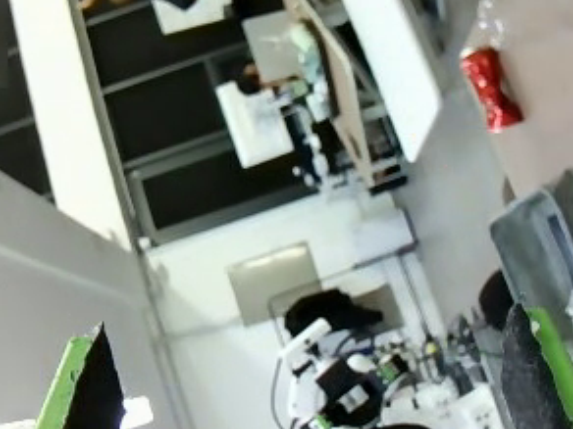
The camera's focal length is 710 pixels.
What's the z-distance of point x=91, y=59 from the camera? Measure in feet.
Answer:
17.5 ft
What's the z-distance of point x=330, y=173 from the camera? Measure in feet.
Answer:
17.7 ft
What's the z-distance of point x=269, y=296 from the camera? Measure in feet.
Answer:
18.4 ft
What's the z-distance of point x=93, y=228 from the camera? Measure in feet.
Answer:
17.0 ft
What's the z-distance of point x=487, y=369 from the camera? Measure in feet.
Answer:
7.7 ft
What's the z-distance of point x=52, y=171 from the camera? Measure in feet.
Answer:
16.9 ft
the depth at point x=254, y=414? Measure in feet.
Answer:
18.1 ft
